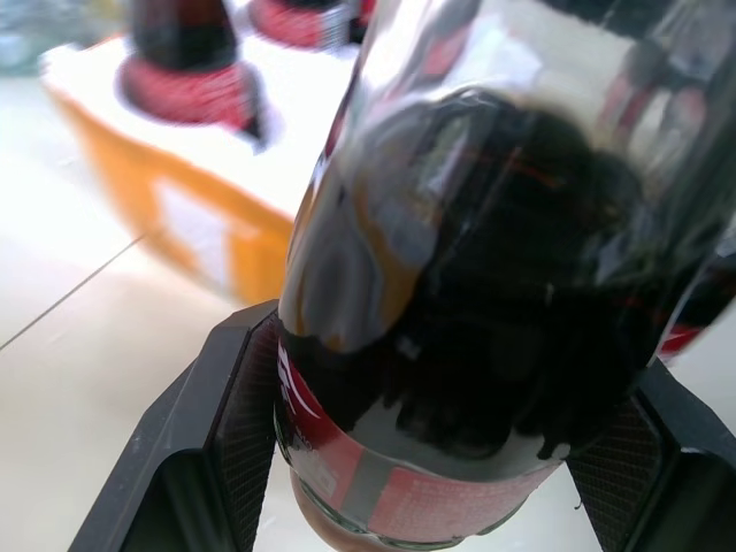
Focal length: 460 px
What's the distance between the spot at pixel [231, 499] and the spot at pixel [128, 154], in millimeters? 179 mm
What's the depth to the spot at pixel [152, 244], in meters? 0.263 m
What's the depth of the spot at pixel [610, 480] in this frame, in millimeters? 68 mm
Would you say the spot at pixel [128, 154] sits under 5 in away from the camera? nope
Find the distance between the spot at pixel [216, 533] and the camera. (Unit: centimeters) 6.3 cm
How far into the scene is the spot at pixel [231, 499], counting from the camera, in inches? 2.4 in
